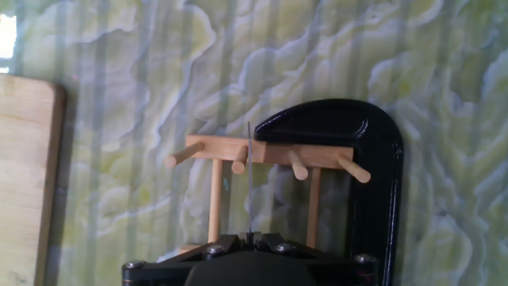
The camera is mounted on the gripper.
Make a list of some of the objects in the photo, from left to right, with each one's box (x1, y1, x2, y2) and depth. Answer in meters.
wooden cutting board: [0, 75, 64, 286], 0.332 m
wooden peg rack: [164, 135, 371, 247], 0.333 m
black curved plastic object: [254, 99, 403, 286], 0.330 m

